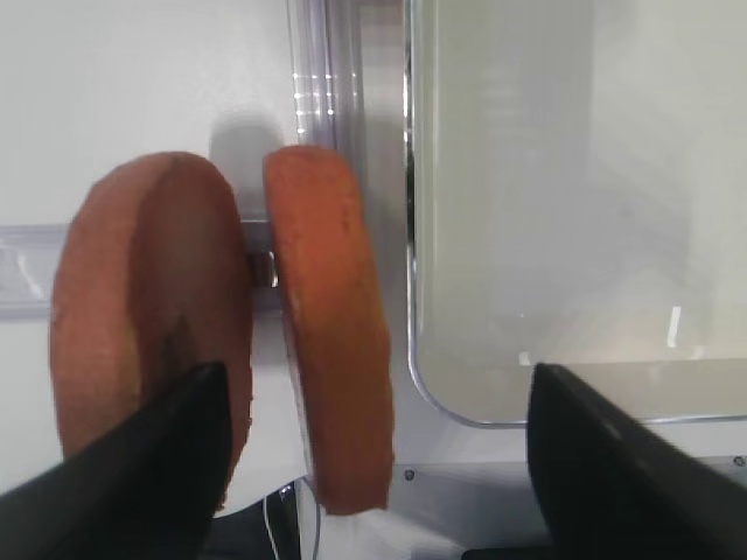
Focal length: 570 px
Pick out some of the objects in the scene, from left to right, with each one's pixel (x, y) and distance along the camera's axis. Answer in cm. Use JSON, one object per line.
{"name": "orange-brown foam block", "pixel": [153, 282], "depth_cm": 11.5}
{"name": "orange-brown foam block", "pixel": [325, 253], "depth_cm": 11.0}
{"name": "clear plastic strip", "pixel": [327, 77], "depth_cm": 18.4}
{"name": "clear plastic tray", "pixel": [579, 170], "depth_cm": 19.5}

